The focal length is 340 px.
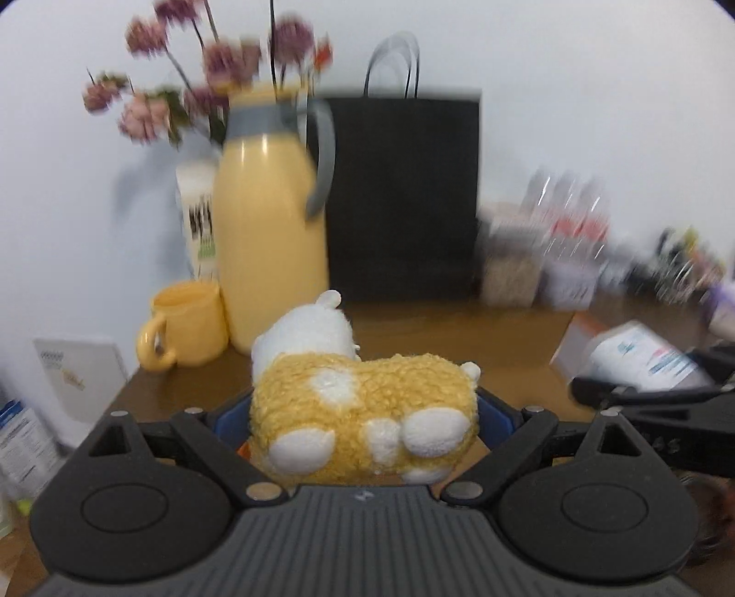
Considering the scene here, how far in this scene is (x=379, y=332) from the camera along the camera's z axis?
0.365m

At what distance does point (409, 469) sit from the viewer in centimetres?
10.9

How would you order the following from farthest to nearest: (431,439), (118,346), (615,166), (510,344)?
(118,346), (615,166), (510,344), (431,439)

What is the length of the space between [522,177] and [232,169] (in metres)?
0.506

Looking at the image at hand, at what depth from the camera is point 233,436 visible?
111 mm

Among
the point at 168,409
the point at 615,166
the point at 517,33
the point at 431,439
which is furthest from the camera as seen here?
the point at 615,166

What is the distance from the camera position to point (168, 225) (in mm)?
598

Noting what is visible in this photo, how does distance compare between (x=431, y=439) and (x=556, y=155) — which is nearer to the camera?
(x=431, y=439)

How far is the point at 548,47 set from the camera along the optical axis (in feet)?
1.466

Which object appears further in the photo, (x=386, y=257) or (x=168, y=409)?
(x=386, y=257)

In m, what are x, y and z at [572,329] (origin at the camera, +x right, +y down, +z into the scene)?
(0.239, 0.025, 0.344)

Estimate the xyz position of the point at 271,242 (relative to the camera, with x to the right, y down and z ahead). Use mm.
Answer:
(-102, -70, 357)

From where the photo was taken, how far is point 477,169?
0.452 metres

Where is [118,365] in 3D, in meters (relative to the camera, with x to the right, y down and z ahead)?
(-0.662, 0.157, 0.736)

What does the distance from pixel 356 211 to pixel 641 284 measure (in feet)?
2.076

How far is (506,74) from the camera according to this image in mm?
482

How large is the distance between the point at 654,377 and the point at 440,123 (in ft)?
1.407

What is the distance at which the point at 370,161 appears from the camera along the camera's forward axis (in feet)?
1.529

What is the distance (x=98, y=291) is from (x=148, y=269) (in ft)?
0.622

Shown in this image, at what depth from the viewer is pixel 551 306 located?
1.731 feet

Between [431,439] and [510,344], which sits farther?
[510,344]

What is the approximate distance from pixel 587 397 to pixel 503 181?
0.508 meters

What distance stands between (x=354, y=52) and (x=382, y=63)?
5.3 cm
